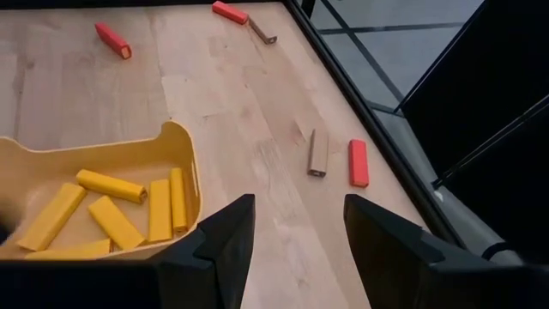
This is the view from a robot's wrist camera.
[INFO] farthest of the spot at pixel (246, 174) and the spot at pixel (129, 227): The spot at pixel (246, 174).
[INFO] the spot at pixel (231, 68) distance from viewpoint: 48.9 cm.
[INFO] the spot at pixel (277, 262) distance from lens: 31.9 cm.
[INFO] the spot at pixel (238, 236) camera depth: 7.4 cm.
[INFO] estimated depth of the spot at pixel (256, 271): 31.0 cm.
